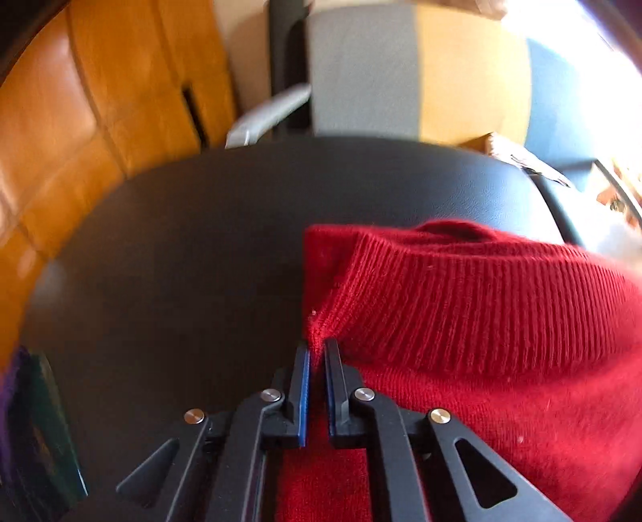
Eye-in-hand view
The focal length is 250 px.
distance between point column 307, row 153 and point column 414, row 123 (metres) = 0.554
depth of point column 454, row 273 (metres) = 0.121
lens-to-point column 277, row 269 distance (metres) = 0.199
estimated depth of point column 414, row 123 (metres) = 0.631
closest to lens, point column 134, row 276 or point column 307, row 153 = point column 134, row 276
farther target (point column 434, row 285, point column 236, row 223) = point column 236, row 223
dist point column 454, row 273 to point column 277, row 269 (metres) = 0.133
